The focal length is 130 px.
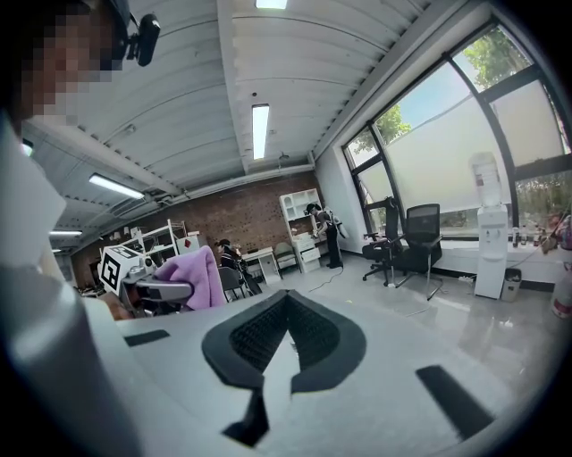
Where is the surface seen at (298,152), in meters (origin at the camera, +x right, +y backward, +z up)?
(0.303, -3.274, 1.910)

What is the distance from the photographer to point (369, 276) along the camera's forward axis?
76.80 inches

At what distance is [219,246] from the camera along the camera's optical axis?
238.9cm

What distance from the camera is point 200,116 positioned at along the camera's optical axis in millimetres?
1335

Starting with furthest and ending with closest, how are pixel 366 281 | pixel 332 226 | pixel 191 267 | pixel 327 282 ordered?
pixel 332 226 > pixel 327 282 > pixel 366 281 > pixel 191 267

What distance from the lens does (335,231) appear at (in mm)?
2750

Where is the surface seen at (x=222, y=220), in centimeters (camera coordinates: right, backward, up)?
(-171.1, -332.5, 12.7)

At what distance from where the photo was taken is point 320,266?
309.5 centimetres

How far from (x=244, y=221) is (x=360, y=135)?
11.044ft

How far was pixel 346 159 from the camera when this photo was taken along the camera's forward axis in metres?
2.803

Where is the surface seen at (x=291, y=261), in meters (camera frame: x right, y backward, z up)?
(0.116, -3.452, -0.976)

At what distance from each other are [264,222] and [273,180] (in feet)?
3.921

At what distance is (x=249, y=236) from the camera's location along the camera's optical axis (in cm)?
344.0

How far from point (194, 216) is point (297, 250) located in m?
2.835

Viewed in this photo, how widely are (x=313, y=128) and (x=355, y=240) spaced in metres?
2.611

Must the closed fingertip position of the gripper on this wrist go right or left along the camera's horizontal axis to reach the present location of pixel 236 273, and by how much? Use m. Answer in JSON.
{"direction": "left", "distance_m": 0.825}

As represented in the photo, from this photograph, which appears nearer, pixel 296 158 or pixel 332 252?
pixel 332 252

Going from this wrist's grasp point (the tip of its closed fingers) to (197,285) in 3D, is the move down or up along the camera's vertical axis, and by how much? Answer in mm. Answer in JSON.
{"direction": "down", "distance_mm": 50}

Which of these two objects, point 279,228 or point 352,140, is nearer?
point 352,140

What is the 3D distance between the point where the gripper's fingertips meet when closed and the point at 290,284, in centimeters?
279.4

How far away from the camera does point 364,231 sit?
9.125 feet

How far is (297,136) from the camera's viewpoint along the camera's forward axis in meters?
2.549

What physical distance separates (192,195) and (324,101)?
136.04 inches

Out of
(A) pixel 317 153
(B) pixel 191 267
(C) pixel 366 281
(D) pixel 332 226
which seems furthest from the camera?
(A) pixel 317 153

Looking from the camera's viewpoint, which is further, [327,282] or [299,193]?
[299,193]

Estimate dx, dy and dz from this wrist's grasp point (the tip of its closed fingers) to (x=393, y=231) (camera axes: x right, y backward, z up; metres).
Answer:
(1.471, -1.468, -0.041)

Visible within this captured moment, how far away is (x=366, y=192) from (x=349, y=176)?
53.6 cm
